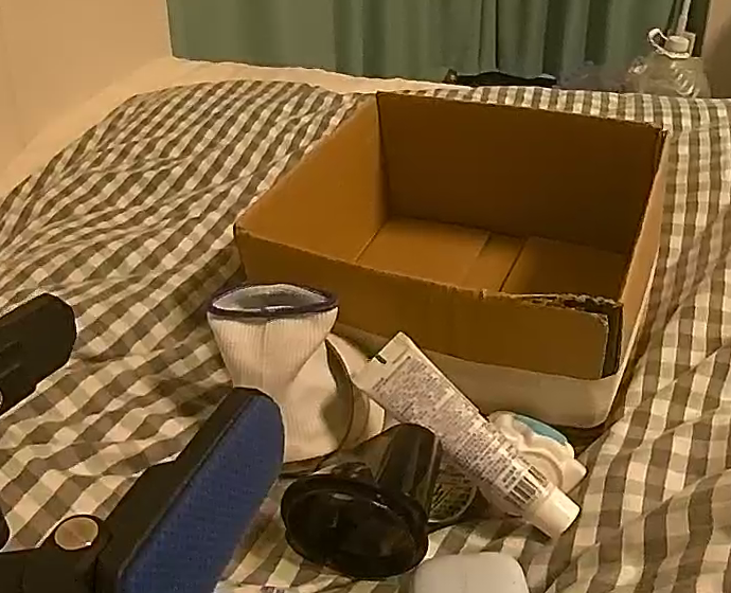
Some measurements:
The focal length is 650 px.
Input: Camera-to-spot at <521, 214> range?
Output: 19.2in
Input: Camera-to-spot at <378, 141> range?
Output: 20.0in
Input: Camera-to-spot at <237, 53> range?
Output: 51.7in
Input: Camera-to-spot at <499, 383> range?
Output: 13.4in
Input: Camera-to-spot at <703, 468> range?
Output: 11.1in
Input: Camera-to-spot at <606, 331> range?
Output: 11.5in
Input: How far off is the spot at <707, 32> from whoever took this picture?
Output: 77.5in
